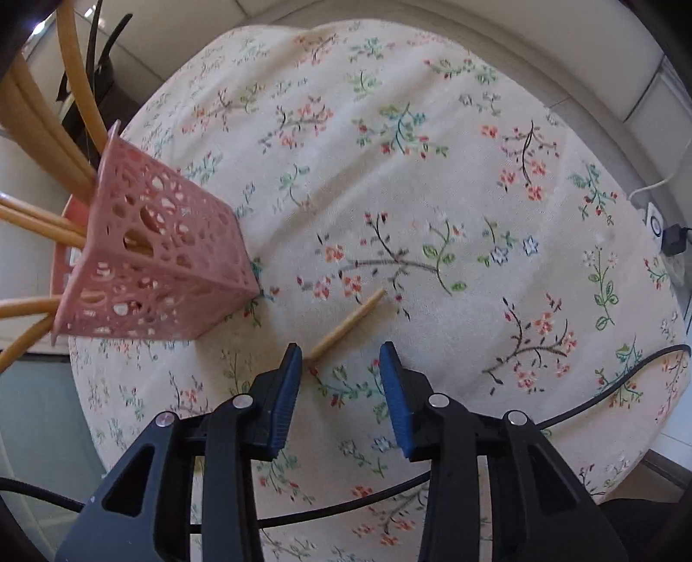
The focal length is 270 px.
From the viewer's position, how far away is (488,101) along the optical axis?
121 mm

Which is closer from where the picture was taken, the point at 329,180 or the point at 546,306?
the point at 546,306

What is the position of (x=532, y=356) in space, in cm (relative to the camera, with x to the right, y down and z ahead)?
(9.3, 3.4, 10.2)

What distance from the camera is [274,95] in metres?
0.17

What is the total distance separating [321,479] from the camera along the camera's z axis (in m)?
0.12

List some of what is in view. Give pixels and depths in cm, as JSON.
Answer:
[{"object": "pink basket", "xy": [152, 255], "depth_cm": 7.7}, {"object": "counter", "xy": [433, 181], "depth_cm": 12.7}]

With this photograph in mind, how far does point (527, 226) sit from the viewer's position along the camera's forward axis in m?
0.11

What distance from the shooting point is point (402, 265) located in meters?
0.13

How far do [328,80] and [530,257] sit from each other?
0.599ft

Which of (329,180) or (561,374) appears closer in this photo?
(561,374)

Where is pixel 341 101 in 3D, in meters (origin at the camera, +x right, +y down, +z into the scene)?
(0.000, -0.125, 0.150)

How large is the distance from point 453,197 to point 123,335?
18.3 cm

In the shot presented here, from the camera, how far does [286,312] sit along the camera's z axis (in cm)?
13.8

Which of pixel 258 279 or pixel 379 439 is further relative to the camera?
pixel 258 279

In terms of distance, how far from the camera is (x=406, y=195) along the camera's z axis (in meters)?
0.13

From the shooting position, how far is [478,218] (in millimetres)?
118

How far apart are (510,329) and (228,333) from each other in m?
0.15

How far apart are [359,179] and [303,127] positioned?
6.1cm
